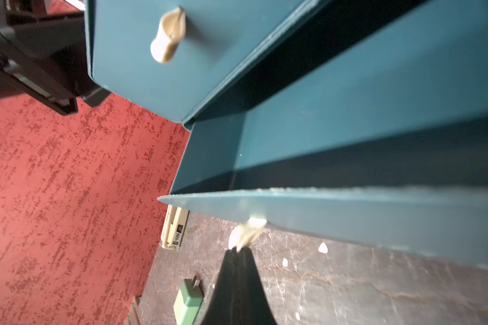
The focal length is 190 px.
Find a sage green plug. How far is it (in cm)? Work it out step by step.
Location: (188, 304)
Endpoints: (176, 296), (201, 305)
Size in pixels = sqrt((201 - 176)^2 + (305 - 296)^2) = 27 px
True size: about 4.4 cm
Depth = focal length * true size / size in pixels = 190 * 4.4 / 27 = 31.0 cm
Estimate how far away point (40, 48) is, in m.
0.129
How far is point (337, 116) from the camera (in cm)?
10.3
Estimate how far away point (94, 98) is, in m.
0.186
